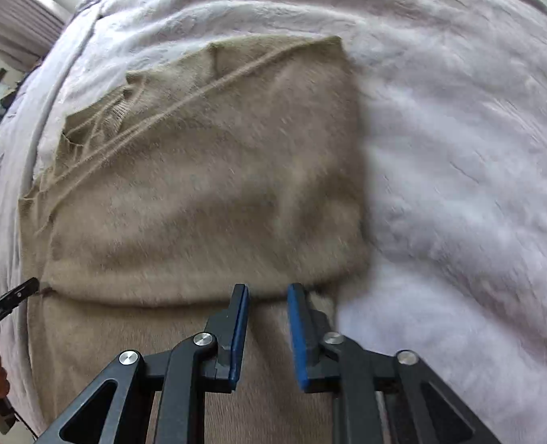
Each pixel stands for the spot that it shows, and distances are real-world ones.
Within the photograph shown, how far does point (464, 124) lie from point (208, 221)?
16.6 cm

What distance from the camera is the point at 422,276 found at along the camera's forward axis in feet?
0.328

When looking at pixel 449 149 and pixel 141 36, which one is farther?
pixel 141 36

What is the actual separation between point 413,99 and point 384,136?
3.4 cm

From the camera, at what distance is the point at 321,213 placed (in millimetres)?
130

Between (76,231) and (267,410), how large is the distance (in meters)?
0.212

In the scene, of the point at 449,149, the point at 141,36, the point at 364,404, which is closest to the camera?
the point at 364,404

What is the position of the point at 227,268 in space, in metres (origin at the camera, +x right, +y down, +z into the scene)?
(-0.026, 0.027, 0.138)

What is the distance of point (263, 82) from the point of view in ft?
0.496

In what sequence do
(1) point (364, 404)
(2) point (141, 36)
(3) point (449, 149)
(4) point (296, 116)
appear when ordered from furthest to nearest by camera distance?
1. (2) point (141, 36)
2. (4) point (296, 116)
3. (3) point (449, 149)
4. (1) point (364, 404)

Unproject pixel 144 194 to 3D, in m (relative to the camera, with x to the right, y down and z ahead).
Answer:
(-0.093, -0.021, 0.162)

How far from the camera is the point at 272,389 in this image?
4.47 inches

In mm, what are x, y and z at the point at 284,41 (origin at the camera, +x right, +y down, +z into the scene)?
(9, -136, 149)

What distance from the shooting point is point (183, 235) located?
148 millimetres

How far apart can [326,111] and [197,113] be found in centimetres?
8.8

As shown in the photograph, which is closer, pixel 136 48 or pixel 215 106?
pixel 215 106

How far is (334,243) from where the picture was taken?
124 millimetres

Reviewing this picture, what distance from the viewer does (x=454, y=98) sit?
105 millimetres

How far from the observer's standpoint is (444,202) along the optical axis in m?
0.102

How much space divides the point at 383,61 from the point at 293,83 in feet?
0.205

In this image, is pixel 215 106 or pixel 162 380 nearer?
pixel 162 380

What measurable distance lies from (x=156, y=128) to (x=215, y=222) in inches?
3.68

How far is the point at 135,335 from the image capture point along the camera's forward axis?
0.461 ft
